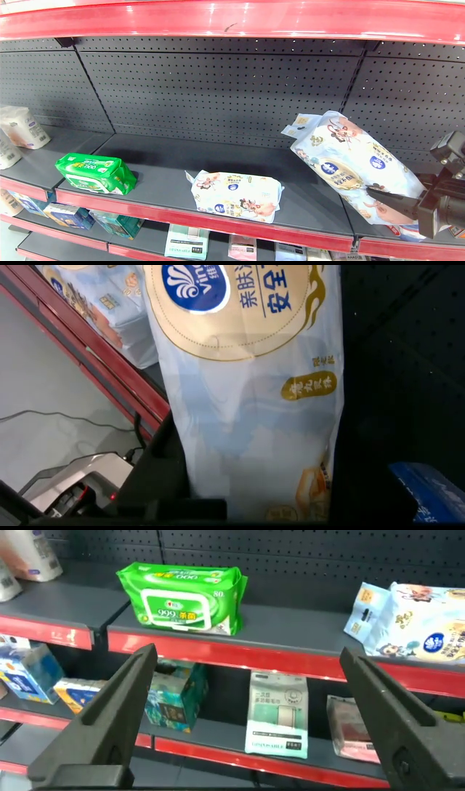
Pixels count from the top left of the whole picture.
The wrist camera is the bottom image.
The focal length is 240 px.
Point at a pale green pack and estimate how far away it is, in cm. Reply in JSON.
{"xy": [276, 711], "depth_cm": 69.6}
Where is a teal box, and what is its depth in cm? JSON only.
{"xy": [174, 696], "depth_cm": 61.7}
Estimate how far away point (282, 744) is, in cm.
66.4
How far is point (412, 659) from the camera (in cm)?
36.8
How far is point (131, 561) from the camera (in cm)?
67.8
